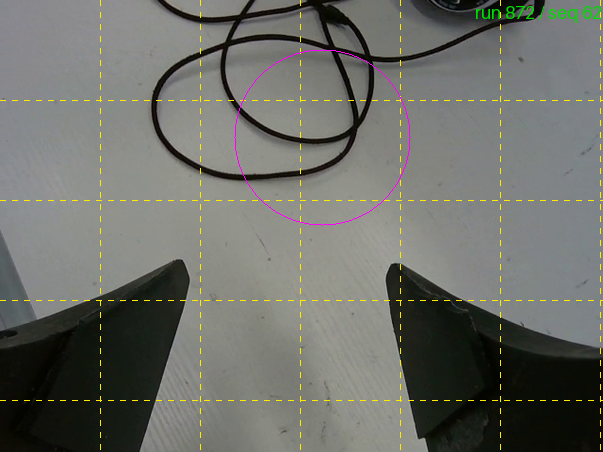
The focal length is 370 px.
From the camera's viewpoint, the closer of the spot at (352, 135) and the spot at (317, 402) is the spot at (317, 402).
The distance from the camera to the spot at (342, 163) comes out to 0.31 m.
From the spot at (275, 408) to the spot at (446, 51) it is 0.36 m.
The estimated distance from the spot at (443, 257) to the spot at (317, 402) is 0.15 m.
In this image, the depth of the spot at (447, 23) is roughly 0.37 m.
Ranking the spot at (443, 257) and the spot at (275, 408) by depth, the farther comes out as the spot at (443, 257).
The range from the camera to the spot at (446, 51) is 0.36 m.
